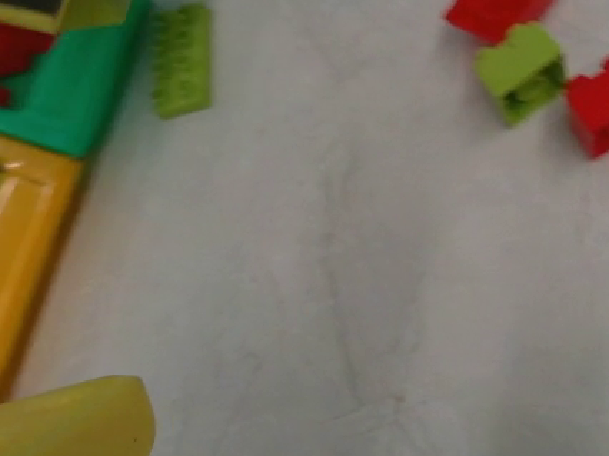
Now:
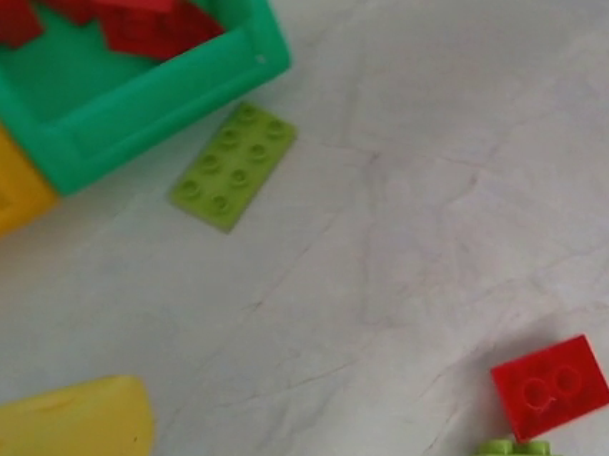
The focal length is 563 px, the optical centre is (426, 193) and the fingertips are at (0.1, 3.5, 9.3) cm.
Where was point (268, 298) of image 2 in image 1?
[267, 120]
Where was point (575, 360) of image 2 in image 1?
out of view
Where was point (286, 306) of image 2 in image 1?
[283, 115]
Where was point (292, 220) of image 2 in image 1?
[247, 62]
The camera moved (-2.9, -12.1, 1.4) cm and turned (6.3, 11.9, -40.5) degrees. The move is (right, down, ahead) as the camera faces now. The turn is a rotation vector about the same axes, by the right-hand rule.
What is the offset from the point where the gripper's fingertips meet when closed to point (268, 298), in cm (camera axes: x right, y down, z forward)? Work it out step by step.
In image 1: (267, 120)
Lens distortion: small
Corrected for the turn = (267, 120) rotated by (-6.3, -11.9, 40.5) degrees = (217, 44)
Disparity in y = 44 - 298 = -254 px
Pixels from centre = 44 - 193 = -149 px
Depth = (focal length * move down - pixels from centre * move ahead) / disparity = (563 * (-12.1) - (-149) * 1.4) / (-254) = (-6812.3 - (-208.6)) / (-254) = -6603.7 / (-254) = 26.0 cm
Right of the camera = (x - centre x) * depth / focal length = (268 - 426) * 26.0 / 563 = -7.3 cm
Down from the camera = (y - centre y) * depth / focal length = (298 - 193) * 26.0 / 563 = 4.8 cm
From the fingertips = (right, down, depth) - fingertips = (-7.3, 4.8, 26.0) - (0.1, 3.5, 9.3) = (-7.4, 1.3, 16.7) cm
Between the fingers? no
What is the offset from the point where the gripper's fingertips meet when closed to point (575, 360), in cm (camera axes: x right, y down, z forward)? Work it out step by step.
In image 1: out of view, so can't triangulate
Estimated depth ≈ 24.7 cm
Right of the camera = (x - centre x) * depth / focal length = (575 - 426) * 24.7 / 563 = 6.5 cm
Down from the camera = (y - centre y) * depth / focal length = (360 - 193) * 24.7 / 563 = 7.3 cm
From the fingertips = (right, down, depth) - fingertips = (6.5, 7.3, 24.7) - (0.1, 3.5, 9.3) = (6.4, 3.8, 15.4) cm
Between the fingers? no
